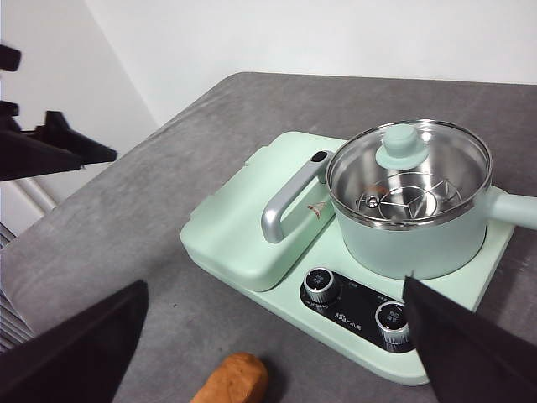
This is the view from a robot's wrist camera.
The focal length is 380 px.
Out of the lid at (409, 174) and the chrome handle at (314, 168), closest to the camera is the lid.
